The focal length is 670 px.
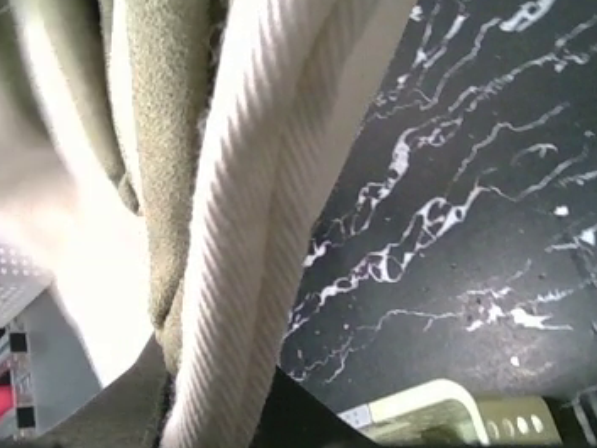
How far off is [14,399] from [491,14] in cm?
83.8

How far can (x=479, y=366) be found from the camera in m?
0.419

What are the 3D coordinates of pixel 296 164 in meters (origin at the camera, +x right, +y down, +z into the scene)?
(0.000, -0.007, 0.077)

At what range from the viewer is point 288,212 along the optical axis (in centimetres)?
7.9

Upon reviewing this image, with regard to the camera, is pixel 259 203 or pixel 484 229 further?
pixel 484 229

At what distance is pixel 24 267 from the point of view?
867 mm

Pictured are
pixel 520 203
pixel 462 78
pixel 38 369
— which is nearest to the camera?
pixel 520 203

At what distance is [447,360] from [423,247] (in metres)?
0.076

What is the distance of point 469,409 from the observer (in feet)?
1.073

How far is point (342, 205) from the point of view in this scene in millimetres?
515

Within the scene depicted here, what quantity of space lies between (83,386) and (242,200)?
0.794 m

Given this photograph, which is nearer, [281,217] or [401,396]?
[281,217]

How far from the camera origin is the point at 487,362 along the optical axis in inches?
16.34

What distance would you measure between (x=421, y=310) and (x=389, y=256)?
46 mm

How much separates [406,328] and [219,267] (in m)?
0.397

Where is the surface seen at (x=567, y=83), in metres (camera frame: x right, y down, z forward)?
(0.152, -0.080, 0.397)

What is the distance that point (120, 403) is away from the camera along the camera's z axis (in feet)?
0.285

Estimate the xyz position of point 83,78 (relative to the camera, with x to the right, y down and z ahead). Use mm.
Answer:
(-51, -35, 153)

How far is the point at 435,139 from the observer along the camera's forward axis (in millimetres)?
459

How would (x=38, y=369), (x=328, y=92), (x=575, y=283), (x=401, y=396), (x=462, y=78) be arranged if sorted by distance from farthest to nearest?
(x=38, y=369) → (x=462, y=78) → (x=575, y=283) → (x=401, y=396) → (x=328, y=92)

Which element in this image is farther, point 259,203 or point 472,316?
point 472,316

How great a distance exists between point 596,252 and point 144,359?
0.327 m

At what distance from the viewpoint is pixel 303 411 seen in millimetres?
87
